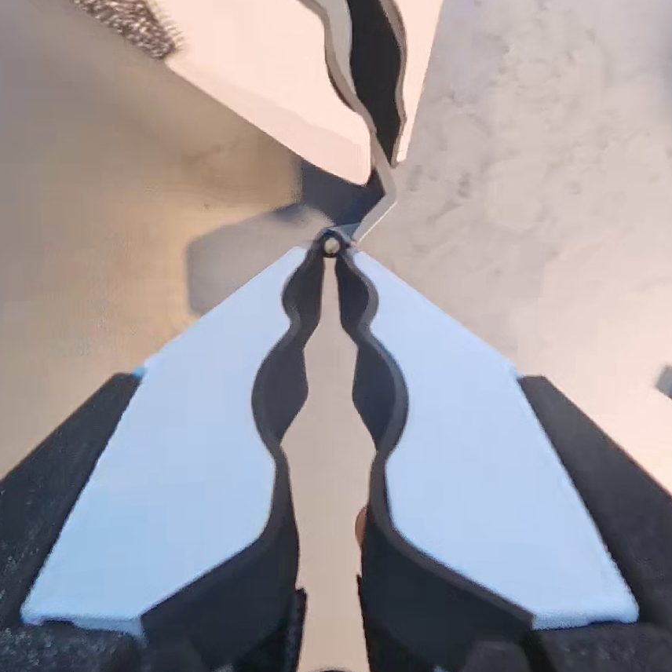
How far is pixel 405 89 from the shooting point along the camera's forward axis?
0.402 ft

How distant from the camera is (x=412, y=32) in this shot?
0.114 metres

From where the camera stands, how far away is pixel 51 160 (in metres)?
0.158

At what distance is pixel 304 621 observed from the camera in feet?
0.632

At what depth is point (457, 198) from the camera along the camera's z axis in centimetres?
16.7

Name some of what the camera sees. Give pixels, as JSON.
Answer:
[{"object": "small dark pin", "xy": [332, 243]}]

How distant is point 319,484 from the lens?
18.4cm

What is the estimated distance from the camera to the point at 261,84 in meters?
0.103

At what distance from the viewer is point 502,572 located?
0.068 meters
